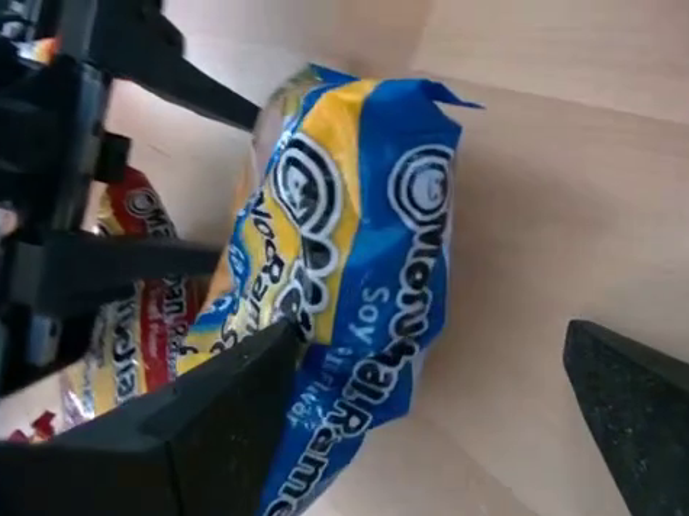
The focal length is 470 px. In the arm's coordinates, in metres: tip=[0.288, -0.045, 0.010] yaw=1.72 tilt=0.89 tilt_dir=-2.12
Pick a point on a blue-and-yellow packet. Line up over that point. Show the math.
Blue-and-yellow packet: at (343, 223)
Spot straight below the gripper: (442, 341)
Offset right in the image ≈ -0.007 m
Offset up in the image ≈ 0.024 m
Image right, in the arm's axes = (cos(yaw), sin(yaw)) = (cos(1.72), sin(1.72)) = (-0.149, 0.989)
Image up, in the arm's axes = (-sin(yaw), cos(yaw)) = (-0.989, -0.149)
Move = offset right * image right + offset up * image up = -0.007 * (-0.149, 0.989) + 0.024 * (-0.989, -0.149) = (-0.023, -0.010) m
New position = tip + move = (0.288, -0.045) + (-0.023, -0.010) = (0.265, -0.055) m
Distance to move = sqrt((-0.023)^2 + (-0.010)^2) = 0.025 m
Lined up already (within 0.02 m)? 0.025 >= 0.02, so no
